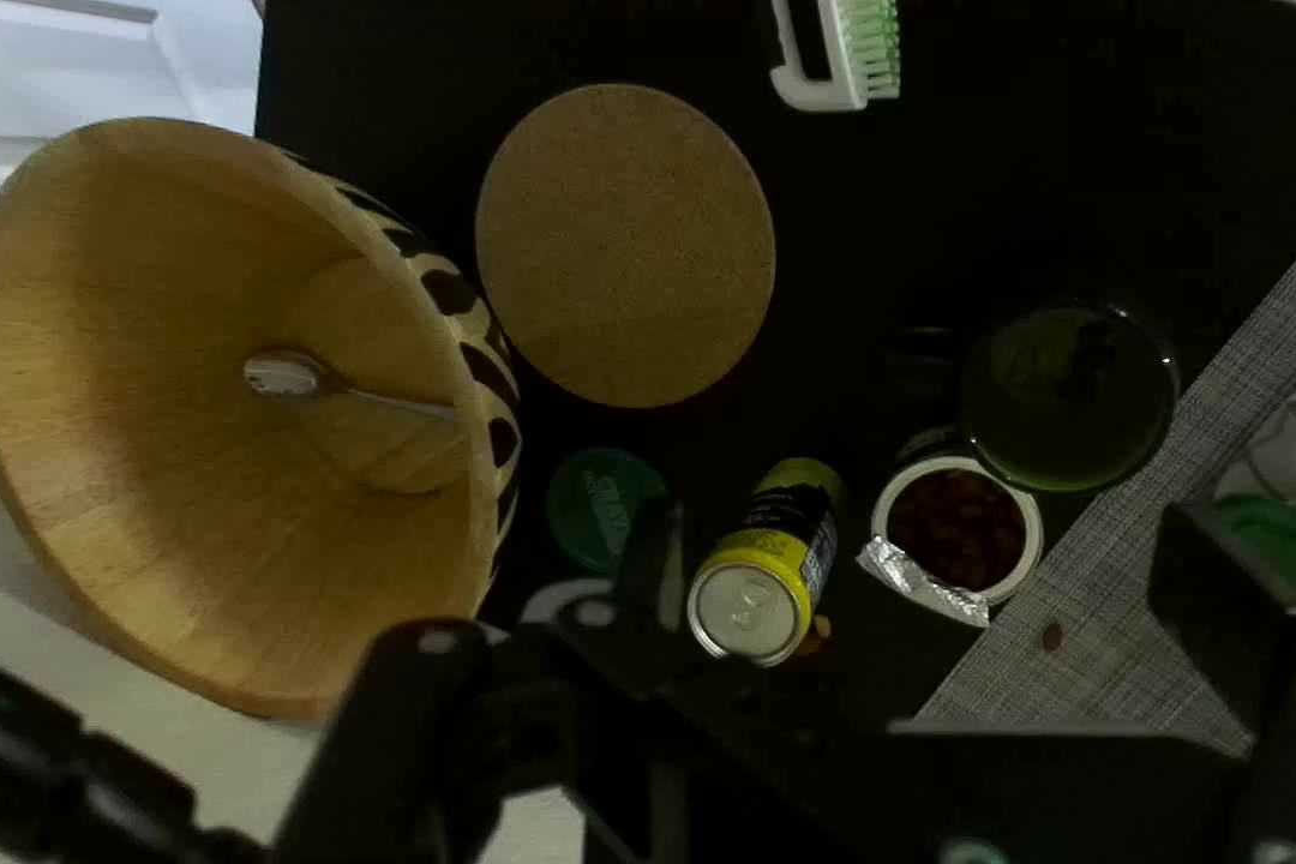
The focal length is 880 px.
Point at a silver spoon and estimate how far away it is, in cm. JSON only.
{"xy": [285, 373], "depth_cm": 56.8}
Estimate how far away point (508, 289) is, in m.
0.54
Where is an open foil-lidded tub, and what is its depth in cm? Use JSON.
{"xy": [959, 527], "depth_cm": 46.6}
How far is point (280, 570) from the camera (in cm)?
54.6
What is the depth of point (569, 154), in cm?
50.0
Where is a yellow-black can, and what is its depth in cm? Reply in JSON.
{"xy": [771, 564], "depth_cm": 38.9}
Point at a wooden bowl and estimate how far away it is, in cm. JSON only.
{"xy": [154, 541], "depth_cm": 52.3}
